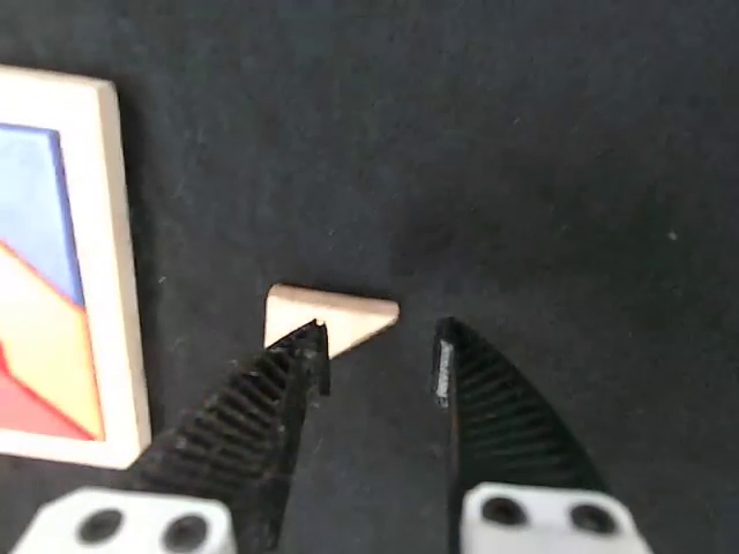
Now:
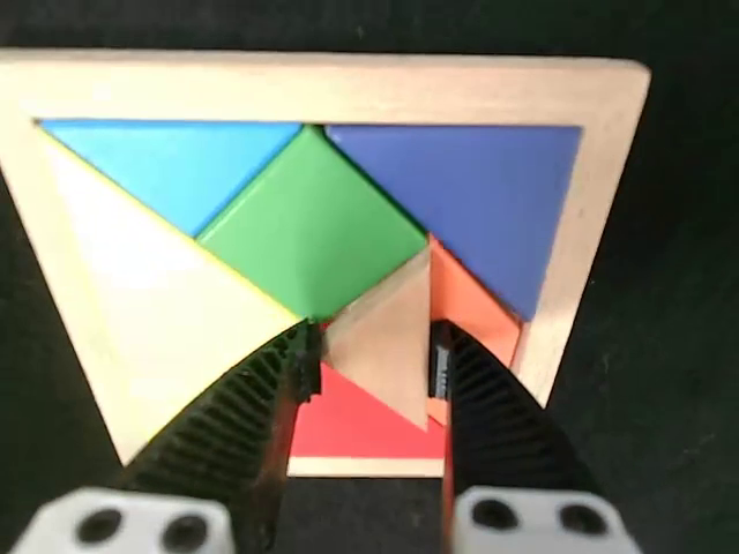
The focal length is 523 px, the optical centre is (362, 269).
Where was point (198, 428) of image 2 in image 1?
on the gripper
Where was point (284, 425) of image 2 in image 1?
on the gripper
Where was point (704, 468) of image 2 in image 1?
[335, 491]
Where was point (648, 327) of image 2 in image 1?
[226, 330]
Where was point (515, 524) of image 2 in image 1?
on the gripper
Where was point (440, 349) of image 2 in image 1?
on the gripper
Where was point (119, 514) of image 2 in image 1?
on the gripper
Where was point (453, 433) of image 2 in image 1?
on the gripper
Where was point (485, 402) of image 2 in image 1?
on the gripper
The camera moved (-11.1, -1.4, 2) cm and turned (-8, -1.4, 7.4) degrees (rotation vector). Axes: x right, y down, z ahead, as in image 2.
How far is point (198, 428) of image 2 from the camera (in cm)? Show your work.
Match in image 1: it moves with the camera, so can't triangulate
Estimated depth: about 9.3 cm
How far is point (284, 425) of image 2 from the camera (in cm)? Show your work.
Match in image 1: it moves with the camera, so can't triangulate
Estimated depth: about 10.1 cm
